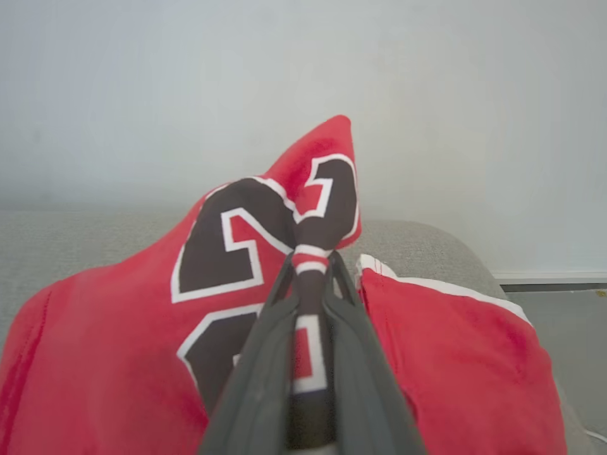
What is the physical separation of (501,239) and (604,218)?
18.0cm

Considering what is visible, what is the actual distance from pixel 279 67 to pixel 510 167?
1.077 feet

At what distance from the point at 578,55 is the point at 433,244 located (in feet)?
0.86

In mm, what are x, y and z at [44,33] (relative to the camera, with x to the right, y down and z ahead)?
(-243, -182, 308)

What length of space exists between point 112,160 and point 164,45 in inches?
6.19

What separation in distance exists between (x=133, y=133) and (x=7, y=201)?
0.22 m

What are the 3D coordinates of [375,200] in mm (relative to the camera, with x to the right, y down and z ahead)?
(103, -40, 443)

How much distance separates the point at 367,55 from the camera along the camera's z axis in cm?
32.5

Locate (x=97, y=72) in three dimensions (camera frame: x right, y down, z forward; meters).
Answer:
(-0.208, -0.156, 0.332)

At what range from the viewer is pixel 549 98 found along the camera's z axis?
1.150 feet

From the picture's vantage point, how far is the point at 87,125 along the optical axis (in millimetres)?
367

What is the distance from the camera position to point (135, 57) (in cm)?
32.3

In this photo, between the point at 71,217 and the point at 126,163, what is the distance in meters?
0.13

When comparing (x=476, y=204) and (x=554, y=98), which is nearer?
(x=554, y=98)

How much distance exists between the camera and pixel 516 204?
45.2 centimetres

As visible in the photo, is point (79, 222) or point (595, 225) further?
point (595, 225)

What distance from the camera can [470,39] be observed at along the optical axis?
314mm

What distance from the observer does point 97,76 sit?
1.095 feet

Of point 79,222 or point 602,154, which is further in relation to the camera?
point 602,154

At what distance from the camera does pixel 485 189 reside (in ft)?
1.42

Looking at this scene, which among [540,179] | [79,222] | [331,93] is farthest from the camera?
[540,179]

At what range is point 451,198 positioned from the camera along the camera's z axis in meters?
0.44

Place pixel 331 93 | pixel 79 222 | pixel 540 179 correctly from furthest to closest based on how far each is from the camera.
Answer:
pixel 540 179
pixel 331 93
pixel 79 222
